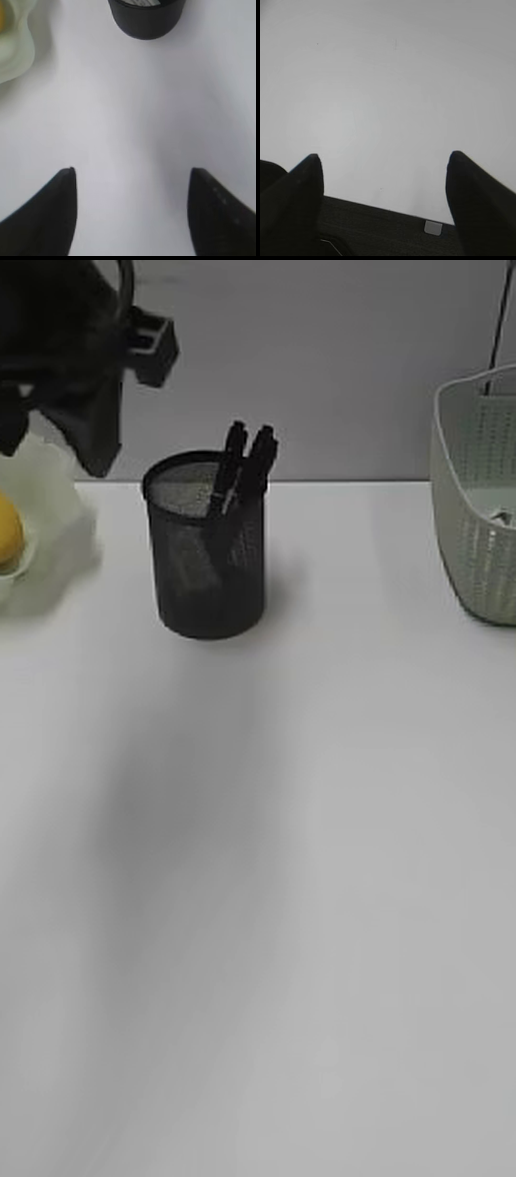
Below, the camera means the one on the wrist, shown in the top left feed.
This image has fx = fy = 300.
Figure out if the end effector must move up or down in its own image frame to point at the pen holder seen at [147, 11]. up
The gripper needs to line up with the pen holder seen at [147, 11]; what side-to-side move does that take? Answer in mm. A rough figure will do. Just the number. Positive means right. 13
